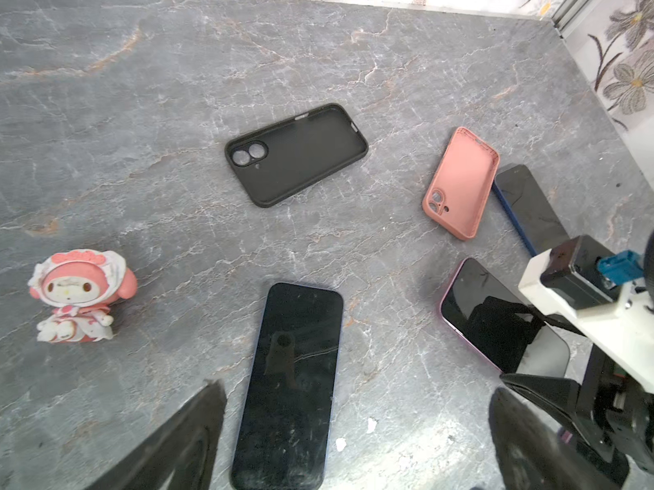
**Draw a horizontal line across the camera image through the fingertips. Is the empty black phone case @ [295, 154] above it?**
yes

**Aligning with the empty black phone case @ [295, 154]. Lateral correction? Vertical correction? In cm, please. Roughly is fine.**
left by 6 centimeters and up by 3 centimeters

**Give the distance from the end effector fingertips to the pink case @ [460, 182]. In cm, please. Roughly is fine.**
32 centimeters

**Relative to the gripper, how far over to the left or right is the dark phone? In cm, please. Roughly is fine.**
left by 5 centimeters

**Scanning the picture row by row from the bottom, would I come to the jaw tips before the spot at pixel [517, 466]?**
no

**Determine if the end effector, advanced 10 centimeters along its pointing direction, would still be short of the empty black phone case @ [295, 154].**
yes

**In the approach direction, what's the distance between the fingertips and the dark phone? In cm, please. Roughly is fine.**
9 centimeters

